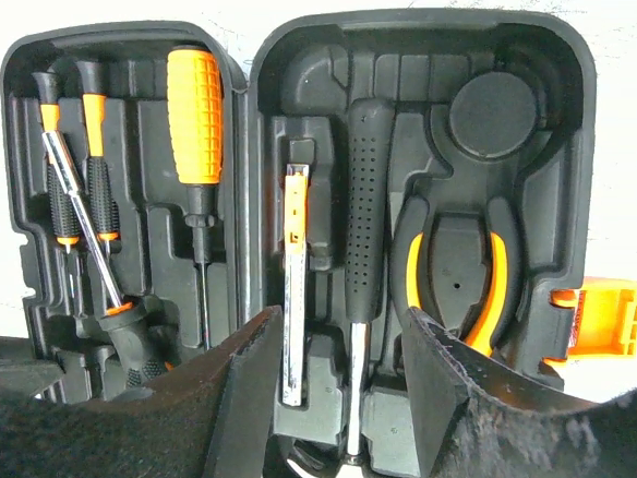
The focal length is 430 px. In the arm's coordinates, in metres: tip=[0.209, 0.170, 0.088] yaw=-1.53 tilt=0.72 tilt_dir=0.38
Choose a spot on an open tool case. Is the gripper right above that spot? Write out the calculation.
Open tool case: pixel (421, 19)
Going straight down, the gripper lands at: (373, 282)
Error right in the picture ≈ 0.019 m
Error up in the picture ≈ 0.109 m
Picture right, in the arm's axes = (cos(yaw), sin(yaw)) = (cos(-1.53), sin(-1.53)) = (0.041, -0.999)
Picture up, in the arm's axes = (-sin(yaw), cos(yaw)) = (0.999, 0.041)
Move = error right × picture right + error up × picture up = 0.019 × (0.041, -0.999) + 0.109 × (0.999, 0.041) = (0.110, -0.015) m
Target = tip + move = (0.209, 0.170) + (0.110, -0.015) = (0.319, 0.155) m
Length of the move = √(0.110² + (-0.015)²) = 0.111 m
Lined up (within 0.02 m)? 0.111 ≥ 0.02, so no
